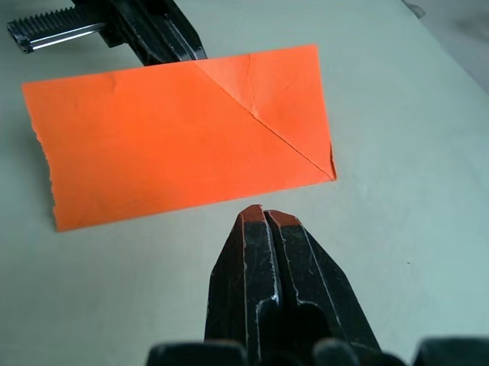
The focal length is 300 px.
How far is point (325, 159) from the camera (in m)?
0.174
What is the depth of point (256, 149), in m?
0.157
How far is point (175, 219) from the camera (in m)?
0.149
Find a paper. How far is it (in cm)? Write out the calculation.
Position in the image: (141, 141)
Edge pixels: (46, 156), (326, 115)
Apparent size = sqrt((326 - 46)**2 + (156 - 115)**2) = 283 px
Physical size ~ 14.0 cm
Depth = focal length * physical size / apparent size = 300 * 14.0 / 283 = 14.8 cm
